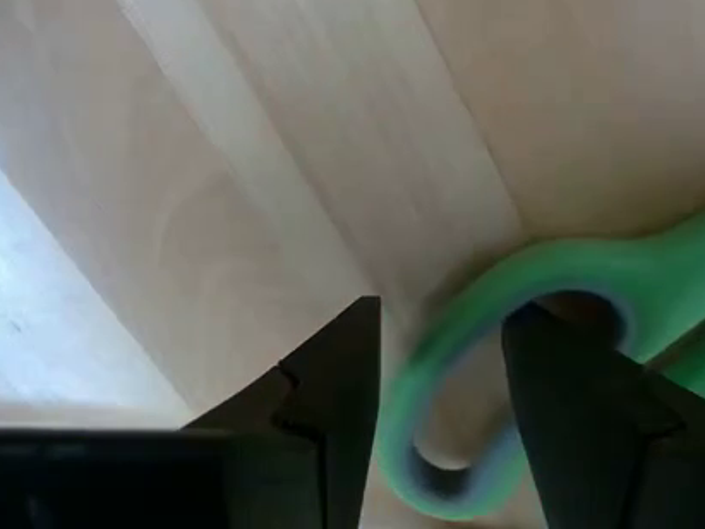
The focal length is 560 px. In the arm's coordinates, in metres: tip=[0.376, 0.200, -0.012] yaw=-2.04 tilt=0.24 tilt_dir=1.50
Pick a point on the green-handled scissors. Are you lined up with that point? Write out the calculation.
Green-handled scissors: at (702, 282)
Where the gripper would land: (447, 322)
Gap right in the picture: about 0.040 m
Gap up in the picture: about 0.018 m
Picture right, in the arm's axes = (cos(yaw), sin(yaw)) = (cos(-2.04), sin(-2.04)) = (-0.452, -0.892)
Picture up, in the arm's axes = (-sin(yaw), cos(yaw)) = (0.892, -0.452)
Move = gap right * picture right + gap up * picture up = 0.040 * (-0.452, -0.892) + 0.018 * (0.892, -0.452) = (-0.002, -0.044) m
Target = tip + move = (0.376, 0.200) + (-0.002, -0.044) = (0.374, 0.156) m
Length of the move = sqrt((-0.002)^2 + (-0.044)^2) = 0.044 m
Lined up (within 0.02 m)? 0.044 >= 0.02, so no
